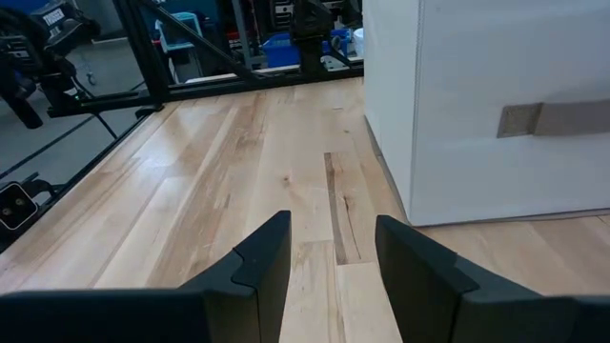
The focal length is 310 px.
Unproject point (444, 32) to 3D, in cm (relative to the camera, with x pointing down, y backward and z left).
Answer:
(-9.1, -19.6, -8.9)

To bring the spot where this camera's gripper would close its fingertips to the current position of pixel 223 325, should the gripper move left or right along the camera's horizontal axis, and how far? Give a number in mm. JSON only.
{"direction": "left", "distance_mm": 22}

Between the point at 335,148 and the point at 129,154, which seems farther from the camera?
the point at 129,154

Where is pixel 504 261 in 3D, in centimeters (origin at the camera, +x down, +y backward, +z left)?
(7.1, -24.9, -16.2)

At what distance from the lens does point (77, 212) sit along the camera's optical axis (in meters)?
0.384

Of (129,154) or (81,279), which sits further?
(129,154)

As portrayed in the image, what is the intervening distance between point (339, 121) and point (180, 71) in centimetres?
258.5

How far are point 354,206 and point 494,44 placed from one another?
19.0 centimetres

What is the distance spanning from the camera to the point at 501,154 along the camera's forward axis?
0.806 feet

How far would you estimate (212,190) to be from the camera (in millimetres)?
391

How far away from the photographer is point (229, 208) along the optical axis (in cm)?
35.4

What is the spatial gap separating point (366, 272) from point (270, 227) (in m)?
0.190

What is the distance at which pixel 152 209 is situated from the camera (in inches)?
14.61

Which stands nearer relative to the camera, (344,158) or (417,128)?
(417,128)

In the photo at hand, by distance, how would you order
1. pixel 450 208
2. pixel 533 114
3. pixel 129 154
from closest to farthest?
pixel 533 114 < pixel 450 208 < pixel 129 154

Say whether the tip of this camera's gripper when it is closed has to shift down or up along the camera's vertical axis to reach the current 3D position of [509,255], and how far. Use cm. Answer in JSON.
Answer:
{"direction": "down", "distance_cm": 4.9}

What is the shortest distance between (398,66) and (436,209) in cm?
12.9

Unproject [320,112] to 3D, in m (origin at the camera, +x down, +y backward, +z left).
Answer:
(-0.109, -0.555, -0.026)

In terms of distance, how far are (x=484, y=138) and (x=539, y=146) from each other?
47mm

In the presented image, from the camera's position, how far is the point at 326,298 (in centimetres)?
24.1

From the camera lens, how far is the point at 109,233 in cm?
34.1

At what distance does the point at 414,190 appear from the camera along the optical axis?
265mm

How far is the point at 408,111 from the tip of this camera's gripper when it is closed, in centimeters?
16.5

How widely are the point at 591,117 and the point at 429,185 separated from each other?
12.4 cm

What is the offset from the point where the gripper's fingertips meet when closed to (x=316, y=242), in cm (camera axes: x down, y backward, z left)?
(4.7, -18.3, 0.0)

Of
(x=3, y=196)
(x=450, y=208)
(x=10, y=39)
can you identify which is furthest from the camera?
(x=10, y=39)

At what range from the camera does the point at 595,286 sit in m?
0.222
